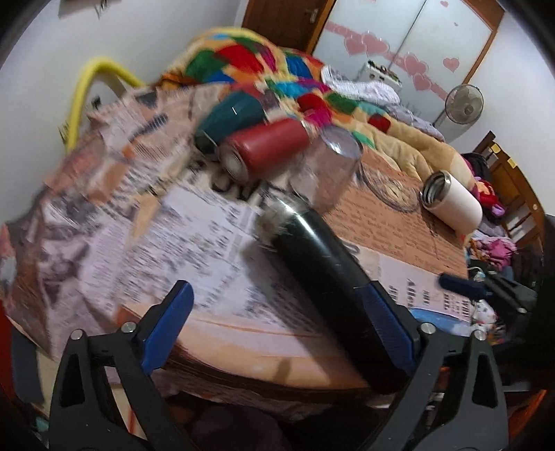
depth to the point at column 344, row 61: 148.5 cm.
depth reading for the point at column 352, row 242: 24.8 cm.
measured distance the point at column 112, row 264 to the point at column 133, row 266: 3.6 cm.
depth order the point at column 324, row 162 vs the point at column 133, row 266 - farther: The point at column 324, row 162.
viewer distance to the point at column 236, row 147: 20.7 cm.
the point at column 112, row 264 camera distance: 17.3 cm.
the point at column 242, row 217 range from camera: 22.8 cm.
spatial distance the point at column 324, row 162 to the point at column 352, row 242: 10.2 cm.
